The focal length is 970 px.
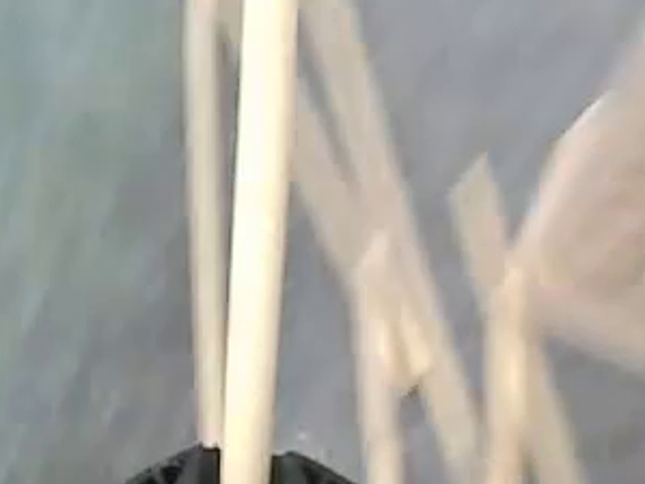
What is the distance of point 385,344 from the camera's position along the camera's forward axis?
0.931 ft

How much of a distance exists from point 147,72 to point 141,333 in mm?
86

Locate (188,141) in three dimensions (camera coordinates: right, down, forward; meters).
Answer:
(-0.042, -0.031, 0.306)

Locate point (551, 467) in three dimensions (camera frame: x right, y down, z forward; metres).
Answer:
(0.065, 0.064, 0.272)

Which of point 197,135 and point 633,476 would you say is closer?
point 633,476

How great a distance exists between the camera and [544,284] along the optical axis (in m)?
0.281

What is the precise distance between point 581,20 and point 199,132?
0.419 feet

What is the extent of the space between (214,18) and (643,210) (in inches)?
6.38

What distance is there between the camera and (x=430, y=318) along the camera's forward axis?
28.7cm

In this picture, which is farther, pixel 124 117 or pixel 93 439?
pixel 124 117

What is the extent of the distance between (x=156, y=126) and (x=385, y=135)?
0.235 ft

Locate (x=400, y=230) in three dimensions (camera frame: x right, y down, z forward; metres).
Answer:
(0.024, -0.004, 0.296)

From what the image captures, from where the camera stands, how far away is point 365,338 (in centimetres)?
28.5

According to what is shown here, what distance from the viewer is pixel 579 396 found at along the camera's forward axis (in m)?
0.279

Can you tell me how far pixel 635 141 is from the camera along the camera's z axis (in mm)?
195

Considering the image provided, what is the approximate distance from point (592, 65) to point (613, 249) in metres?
0.097

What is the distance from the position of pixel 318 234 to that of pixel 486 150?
2.32 inches

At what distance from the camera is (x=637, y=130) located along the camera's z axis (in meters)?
0.192

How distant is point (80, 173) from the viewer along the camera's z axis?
0.303 metres

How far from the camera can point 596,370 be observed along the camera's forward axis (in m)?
0.282
